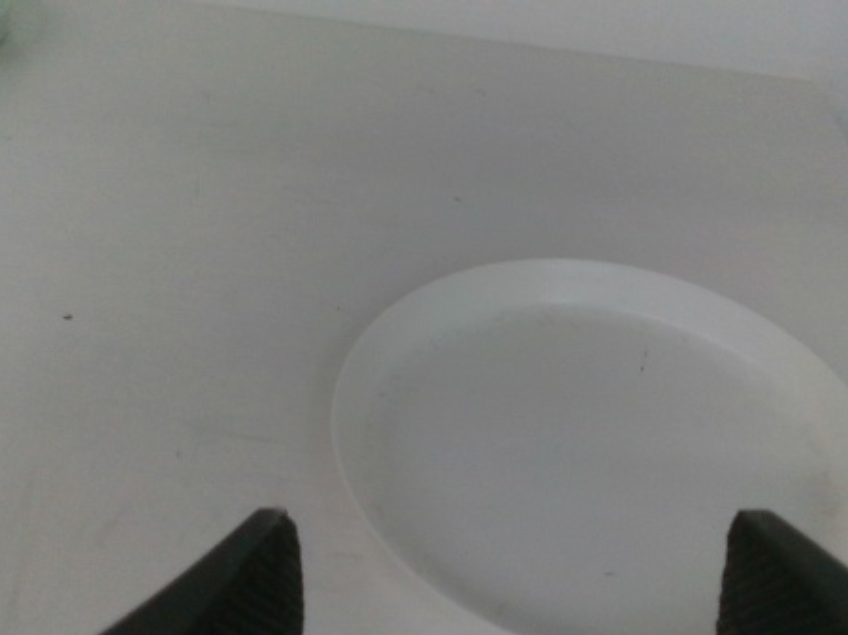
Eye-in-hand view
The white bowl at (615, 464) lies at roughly two hundred ninety-nine millimetres from the camera.
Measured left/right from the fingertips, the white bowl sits forty-two millimetres right.
